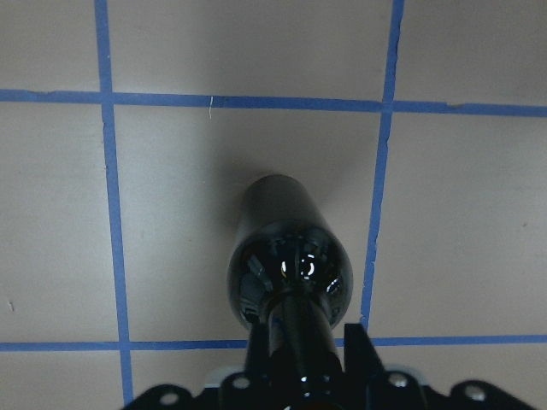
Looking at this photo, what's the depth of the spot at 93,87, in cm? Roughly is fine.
33 centimeters.
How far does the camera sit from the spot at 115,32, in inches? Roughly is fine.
13 inches.
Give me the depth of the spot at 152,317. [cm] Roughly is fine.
39 centimeters.
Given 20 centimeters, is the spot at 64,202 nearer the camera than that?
No.
